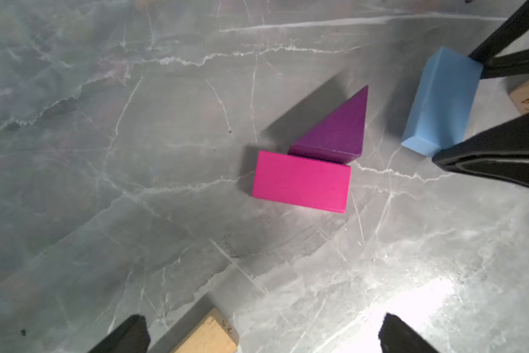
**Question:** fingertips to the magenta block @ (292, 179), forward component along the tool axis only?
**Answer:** 0.08 m more.

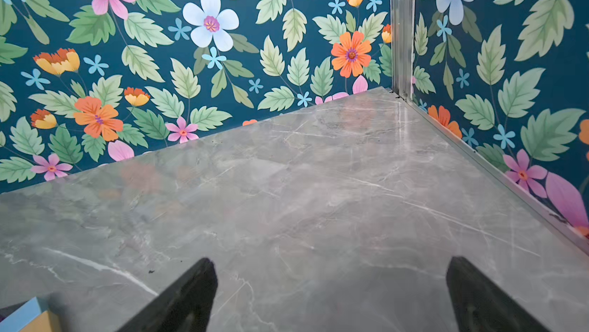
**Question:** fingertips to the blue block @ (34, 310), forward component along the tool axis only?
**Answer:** 0.07 m more.

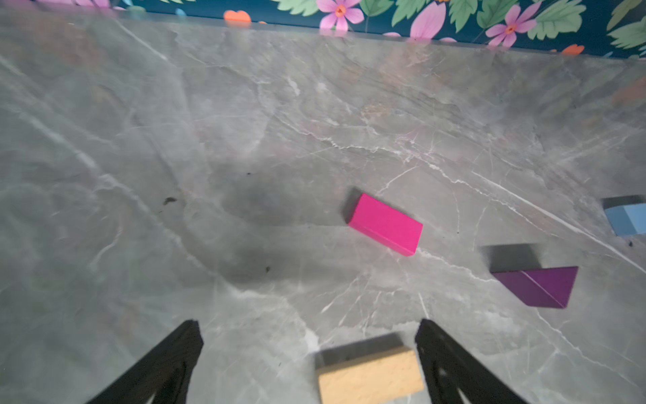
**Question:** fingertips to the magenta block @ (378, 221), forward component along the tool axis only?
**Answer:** 0.11 m more.

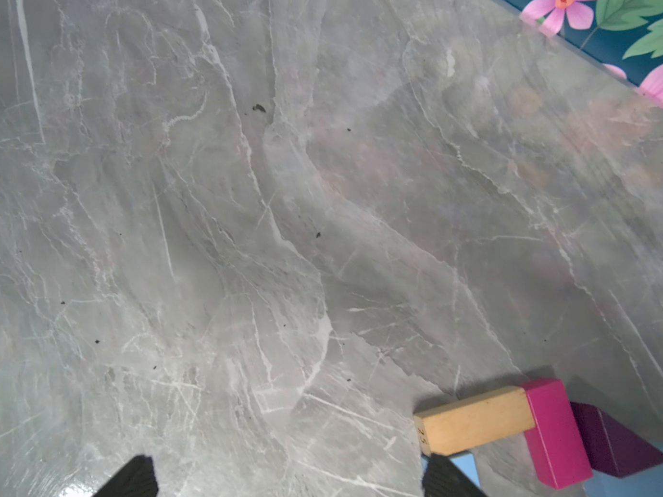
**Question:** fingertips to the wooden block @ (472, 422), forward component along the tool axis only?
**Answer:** 0.09 m more.

